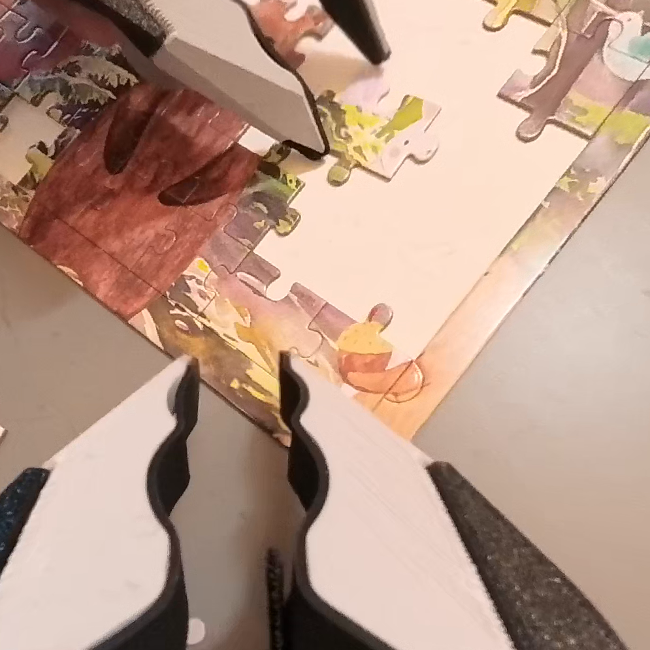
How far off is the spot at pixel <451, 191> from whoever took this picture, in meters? Roughly 0.197m from the viewpoint.
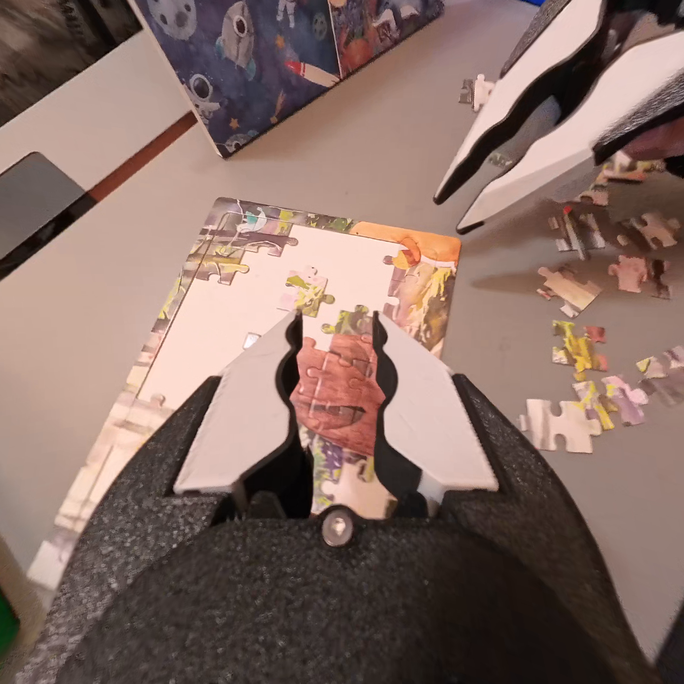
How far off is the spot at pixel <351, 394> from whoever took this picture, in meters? Roughly 0.198m from the viewpoint.
